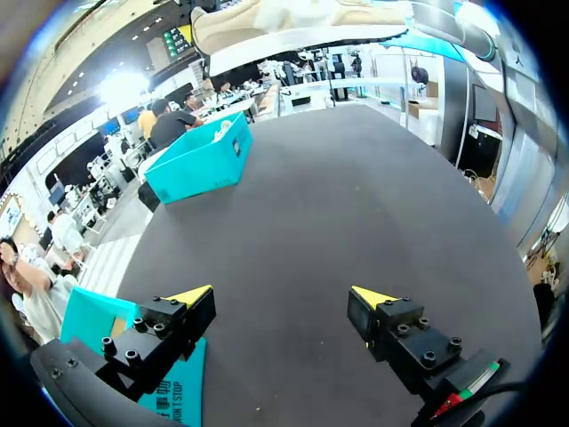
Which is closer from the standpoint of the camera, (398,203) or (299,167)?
(398,203)

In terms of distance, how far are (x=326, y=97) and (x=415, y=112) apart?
237.7cm

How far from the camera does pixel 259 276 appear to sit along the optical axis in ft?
0.978

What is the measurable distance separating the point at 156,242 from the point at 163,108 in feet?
6.028

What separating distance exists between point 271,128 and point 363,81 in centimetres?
181.7

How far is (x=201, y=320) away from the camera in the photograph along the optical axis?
0.082 metres

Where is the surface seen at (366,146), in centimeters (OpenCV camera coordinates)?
(26.5, -22.6, 51.9)

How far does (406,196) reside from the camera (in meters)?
0.339

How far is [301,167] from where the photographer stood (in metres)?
0.502

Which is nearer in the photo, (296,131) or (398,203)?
(398,203)

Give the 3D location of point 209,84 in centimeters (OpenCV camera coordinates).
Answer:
(-218.9, -401.0, 426.4)

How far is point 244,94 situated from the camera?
3.621 meters

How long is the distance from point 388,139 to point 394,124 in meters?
0.175

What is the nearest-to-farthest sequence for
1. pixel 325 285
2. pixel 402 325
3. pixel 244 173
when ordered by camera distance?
pixel 402 325 → pixel 325 285 → pixel 244 173

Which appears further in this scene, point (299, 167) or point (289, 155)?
point (289, 155)

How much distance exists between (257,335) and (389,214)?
1.015 feet

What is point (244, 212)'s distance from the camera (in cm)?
42.4

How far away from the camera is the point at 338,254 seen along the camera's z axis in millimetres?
292

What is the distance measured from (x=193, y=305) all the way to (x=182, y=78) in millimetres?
7384

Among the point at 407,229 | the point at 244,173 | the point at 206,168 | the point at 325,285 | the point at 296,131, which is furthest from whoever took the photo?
the point at 296,131

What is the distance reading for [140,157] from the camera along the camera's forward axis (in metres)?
3.832

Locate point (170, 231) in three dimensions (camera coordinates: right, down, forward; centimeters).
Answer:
(-30.6, 3.7, 44.7)

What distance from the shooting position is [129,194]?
3364mm
